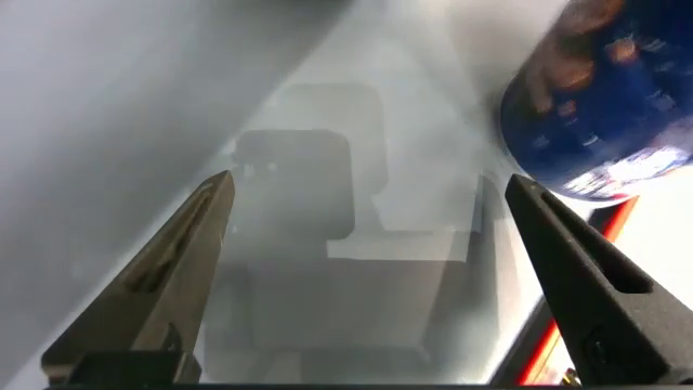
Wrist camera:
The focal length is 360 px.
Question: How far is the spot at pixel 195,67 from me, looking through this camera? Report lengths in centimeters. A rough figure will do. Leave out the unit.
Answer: 17

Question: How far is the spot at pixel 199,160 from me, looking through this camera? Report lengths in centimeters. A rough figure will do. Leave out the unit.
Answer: 15

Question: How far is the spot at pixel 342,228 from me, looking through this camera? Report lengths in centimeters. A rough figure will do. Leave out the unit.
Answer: 14

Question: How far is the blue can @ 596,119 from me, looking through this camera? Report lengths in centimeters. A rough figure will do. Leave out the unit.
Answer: 10

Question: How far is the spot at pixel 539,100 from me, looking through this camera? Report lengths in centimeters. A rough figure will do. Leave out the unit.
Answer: 12

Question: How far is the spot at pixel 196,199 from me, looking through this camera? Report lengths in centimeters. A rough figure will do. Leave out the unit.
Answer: 10

